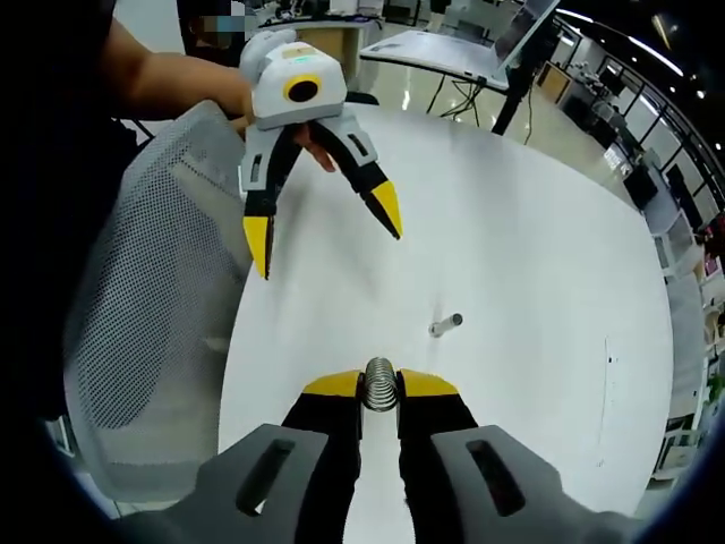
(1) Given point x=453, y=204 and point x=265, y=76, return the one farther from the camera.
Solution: point x=453, y=204
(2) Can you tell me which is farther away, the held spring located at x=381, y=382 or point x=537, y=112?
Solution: point x=537, y=112
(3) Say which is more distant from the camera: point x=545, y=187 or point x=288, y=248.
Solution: point x=545, y=187
